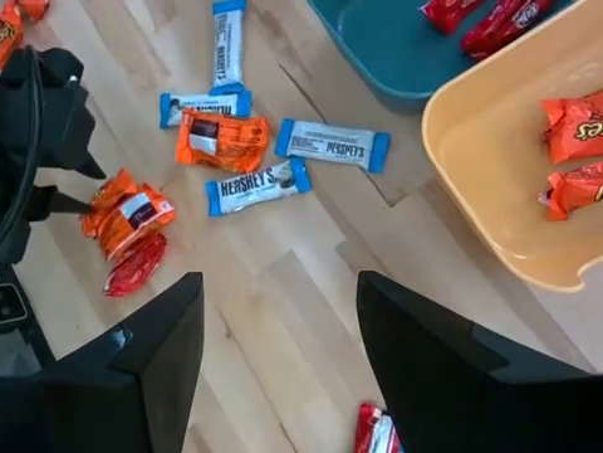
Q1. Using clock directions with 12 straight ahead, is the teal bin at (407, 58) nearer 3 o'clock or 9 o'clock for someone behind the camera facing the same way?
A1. 3 o'clock

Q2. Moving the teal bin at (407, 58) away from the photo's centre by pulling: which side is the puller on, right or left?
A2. Right

